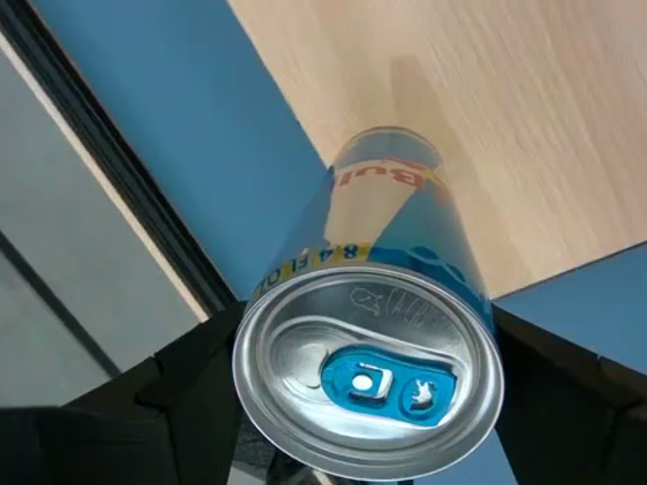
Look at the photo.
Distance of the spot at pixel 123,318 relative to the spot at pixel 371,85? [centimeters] About 133.4 cm apart.
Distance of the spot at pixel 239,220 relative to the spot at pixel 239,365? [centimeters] About 25.3 cm apart.
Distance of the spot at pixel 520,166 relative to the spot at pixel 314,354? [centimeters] About 18.5 cm apart.
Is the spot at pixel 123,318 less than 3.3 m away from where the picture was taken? yep
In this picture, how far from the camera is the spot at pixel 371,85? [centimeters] Its depth is about 22.9 cm.
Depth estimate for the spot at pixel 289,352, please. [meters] Approximately 0.082 m.
